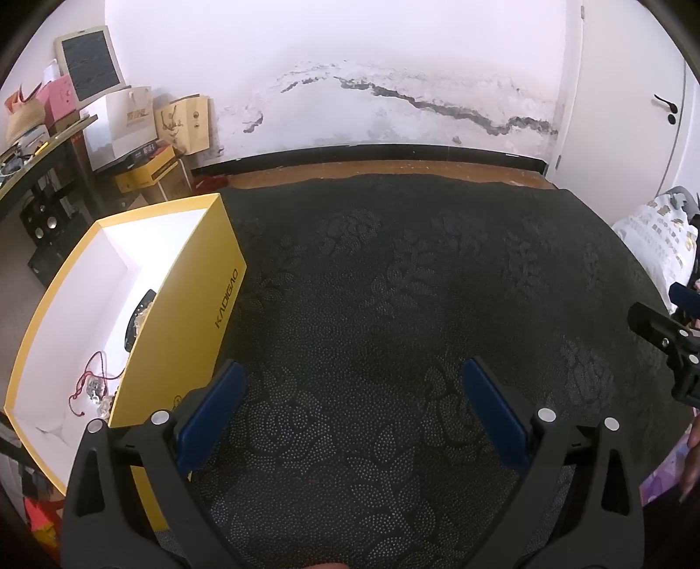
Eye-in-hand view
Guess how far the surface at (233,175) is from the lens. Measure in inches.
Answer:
Looks like 60.0 in.
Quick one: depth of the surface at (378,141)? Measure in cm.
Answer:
The depth is 144.2 cm.
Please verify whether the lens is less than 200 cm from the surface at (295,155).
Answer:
yes
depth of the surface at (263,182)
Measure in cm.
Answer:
Roughly 141.9 cm from the viewpoint.
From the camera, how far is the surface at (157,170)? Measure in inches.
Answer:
Around 37.7 in.
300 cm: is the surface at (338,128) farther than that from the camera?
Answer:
no
